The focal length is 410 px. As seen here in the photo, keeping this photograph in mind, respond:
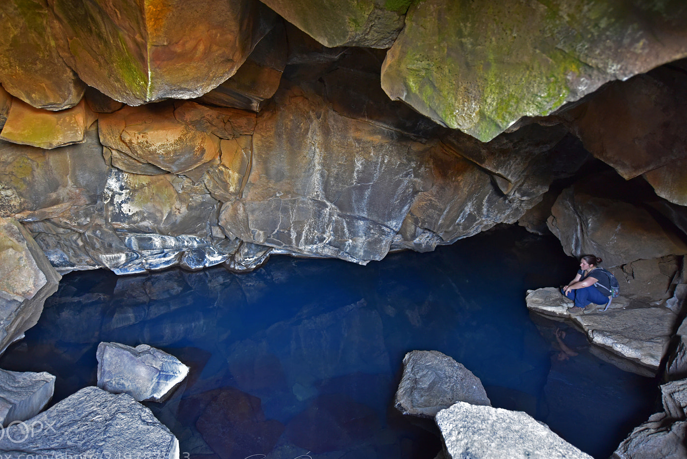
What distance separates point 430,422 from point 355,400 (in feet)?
2.85

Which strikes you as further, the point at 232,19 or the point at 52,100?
the point at 52,100

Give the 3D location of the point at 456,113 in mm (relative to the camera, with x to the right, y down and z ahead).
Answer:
(815, -842, 2997)

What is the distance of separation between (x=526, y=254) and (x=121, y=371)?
7.37 m

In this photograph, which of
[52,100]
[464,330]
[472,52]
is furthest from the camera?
[464,330]

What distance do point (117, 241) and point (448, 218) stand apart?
5.18 m

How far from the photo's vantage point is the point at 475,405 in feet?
12.3

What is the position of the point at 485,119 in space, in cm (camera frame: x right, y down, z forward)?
(99, -77, 289)

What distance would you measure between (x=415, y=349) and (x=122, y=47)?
4842 millimetres

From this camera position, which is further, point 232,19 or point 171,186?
point 171,186

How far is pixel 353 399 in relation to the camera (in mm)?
4741

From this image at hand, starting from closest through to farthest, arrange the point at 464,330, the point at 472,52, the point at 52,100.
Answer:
1. the point at 472,52
2. the point at 52,100
3. the point at 464,330

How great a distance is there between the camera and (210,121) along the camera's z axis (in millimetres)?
5278

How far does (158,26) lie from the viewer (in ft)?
9.85

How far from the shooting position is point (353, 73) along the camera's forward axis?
193 inches

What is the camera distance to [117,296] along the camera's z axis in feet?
20.1

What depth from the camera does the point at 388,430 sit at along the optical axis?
4317 millimetres

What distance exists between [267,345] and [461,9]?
4596mm

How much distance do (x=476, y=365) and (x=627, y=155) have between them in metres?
3.01

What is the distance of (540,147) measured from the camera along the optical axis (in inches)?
213

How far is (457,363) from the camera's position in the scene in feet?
16.4

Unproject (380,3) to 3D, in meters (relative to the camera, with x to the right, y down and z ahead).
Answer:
(0.25, -1.57, 2.85)
